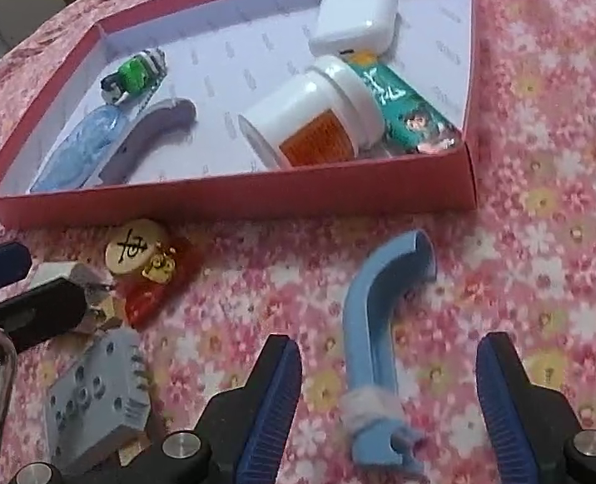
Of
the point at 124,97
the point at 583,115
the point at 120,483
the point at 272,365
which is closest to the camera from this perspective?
the point at 120,483

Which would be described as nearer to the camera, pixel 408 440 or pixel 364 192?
pixel 408 440

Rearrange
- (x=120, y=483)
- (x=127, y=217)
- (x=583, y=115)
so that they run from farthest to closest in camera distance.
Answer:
1. (x=127, y=217)
2. (x=583, y=115)
3. (x=120, y=483)

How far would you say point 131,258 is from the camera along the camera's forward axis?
0.211 m

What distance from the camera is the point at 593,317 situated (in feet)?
0.433

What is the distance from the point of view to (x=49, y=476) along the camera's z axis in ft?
0.242

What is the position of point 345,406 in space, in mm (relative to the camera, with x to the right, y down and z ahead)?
(12, 45, 136)

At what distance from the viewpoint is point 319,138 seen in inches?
6.89

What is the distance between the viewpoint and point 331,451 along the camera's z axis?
14.6cm

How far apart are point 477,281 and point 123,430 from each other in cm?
12.8

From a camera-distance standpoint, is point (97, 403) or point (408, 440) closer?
point (408, 440)

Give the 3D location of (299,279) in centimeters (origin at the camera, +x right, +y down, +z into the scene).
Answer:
(0.0, 1.3, 18.4)

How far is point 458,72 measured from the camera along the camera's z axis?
20.9cm

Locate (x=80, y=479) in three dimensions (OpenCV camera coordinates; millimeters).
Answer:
(-41, 42, 79)

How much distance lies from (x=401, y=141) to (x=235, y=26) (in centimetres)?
17.8

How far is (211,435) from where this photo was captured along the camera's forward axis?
88mm

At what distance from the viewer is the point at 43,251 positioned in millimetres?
258

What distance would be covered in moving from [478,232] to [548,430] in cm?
9.6

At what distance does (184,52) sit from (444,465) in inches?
11.25

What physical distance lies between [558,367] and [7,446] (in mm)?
230

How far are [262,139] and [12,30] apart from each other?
1.718 meters

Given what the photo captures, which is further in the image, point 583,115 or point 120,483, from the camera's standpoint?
point 583,115

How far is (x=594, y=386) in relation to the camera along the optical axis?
12.2 cm
